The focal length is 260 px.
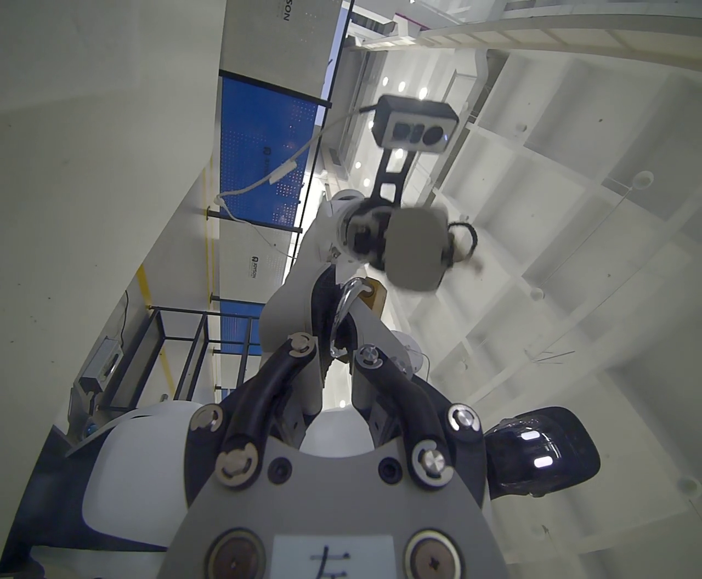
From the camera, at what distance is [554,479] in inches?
18.86

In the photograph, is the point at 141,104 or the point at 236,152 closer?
the point at 141,104

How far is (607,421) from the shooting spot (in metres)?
2.894

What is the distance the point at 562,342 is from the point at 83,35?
483.4 cm

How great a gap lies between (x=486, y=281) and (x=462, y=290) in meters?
0.531

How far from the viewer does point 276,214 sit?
10.390 ft

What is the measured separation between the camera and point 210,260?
3469 millimetres

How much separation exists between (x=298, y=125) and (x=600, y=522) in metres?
5.659

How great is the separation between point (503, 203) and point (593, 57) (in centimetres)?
223.7

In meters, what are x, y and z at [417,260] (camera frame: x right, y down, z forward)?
(0.049, -0.019, 0.169)

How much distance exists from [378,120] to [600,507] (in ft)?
16.016

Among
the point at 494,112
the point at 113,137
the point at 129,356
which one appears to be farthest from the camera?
the point at 494,112

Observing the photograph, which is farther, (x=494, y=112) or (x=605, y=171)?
(x=494, y=112)

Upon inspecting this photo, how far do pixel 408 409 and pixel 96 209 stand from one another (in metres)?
0.275

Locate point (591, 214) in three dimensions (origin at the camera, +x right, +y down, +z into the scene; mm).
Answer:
(3482, -1040, 3436)

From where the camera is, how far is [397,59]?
19.607 ft

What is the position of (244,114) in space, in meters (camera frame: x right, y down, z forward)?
(-0.901, -1.624, 2.372)

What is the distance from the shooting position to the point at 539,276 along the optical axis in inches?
161.63

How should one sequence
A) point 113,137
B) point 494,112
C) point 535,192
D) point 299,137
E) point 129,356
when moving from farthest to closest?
point 494,112 → point 535,192 → point 299,137 → point 129,356 → point 113,137

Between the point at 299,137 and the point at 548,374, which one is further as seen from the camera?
the point at 548,374

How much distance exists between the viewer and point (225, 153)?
2.597 m

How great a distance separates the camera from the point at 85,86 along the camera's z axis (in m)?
0.152

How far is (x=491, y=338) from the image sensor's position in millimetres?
4623
